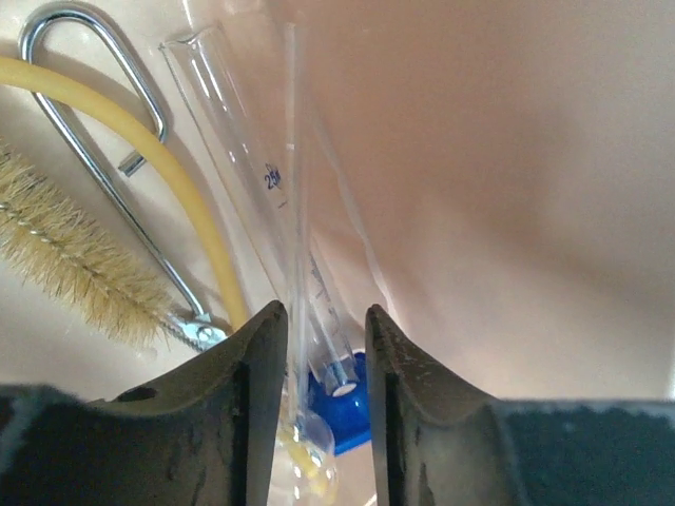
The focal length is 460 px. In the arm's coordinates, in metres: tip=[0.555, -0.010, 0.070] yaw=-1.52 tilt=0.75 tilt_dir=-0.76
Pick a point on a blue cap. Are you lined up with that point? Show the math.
Blue cap: at (351, 408)
Going straight down, the gripper lands at: (264, 259)
Error right in the image ≈ 0.026 m
Error up in the image ≈ -0.068 m
Image right, in the arm's axes = (cos(yaw), sin(yaw)) = (cos(-1.52), sin(-1.52)) = (0.051, -0.999)
Image up, in the arm's axes = (-sin(yaw), cos(yaw)) = (0.999, 0.051)
Move = error right · image right + error up · image up = 0.026 · (0.051, -0.999) + (-0.068) · (0.999, 0.051) = (-0.067, -0.029) m
New position = tip + move = (0.555, -0.010) + (-0.067, -0.029) = (0.488, -0.039) m
Distance to move = √((-0.067)² + (-0.029)²) = 0.073 m
Lined up (within 0.02 m)? 0.073 ≥ 0.02, so no
